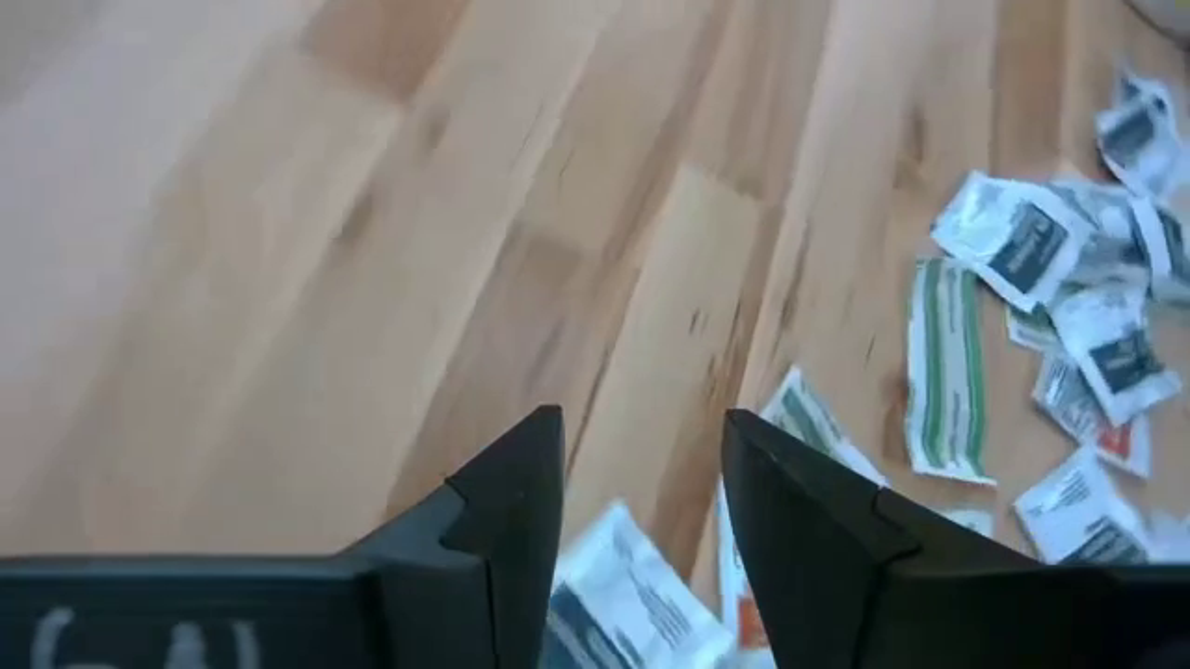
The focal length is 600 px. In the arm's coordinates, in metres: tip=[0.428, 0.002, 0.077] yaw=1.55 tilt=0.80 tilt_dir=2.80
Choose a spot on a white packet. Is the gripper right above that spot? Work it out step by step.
White packet: pixel (1101, 322)
Spot straight below the gripper: (563, 494)
Offset right in the picture: about 0.225 m
Offset up in the picture: about 0.078 m
Picture right, in the arm's axes = (cos(yaw), sin(yaw)) = (cos(1.55), sin(1.55)) = (0.021, 1.000)
Picture up, in the arm's axes = (-sin(yaw), cos(yaw)) = (-1.000, 0.021)
Move = offset right * picture right + offset up * picture up = 0.225 * (0.021, 1.000) + 0.078 * (-1.000, 0.021) = (-0.073, 0.227) m
New position = tip + move = (0.428, 0.002) + (-0.073, 0.227) = (0.355, 0.229) m
Distance to move = sqrt((-0.073)^2 + 0.227^2) = 0.238 m
Lined up (within 0.02 m)? 0.238 >= 0.02, so no
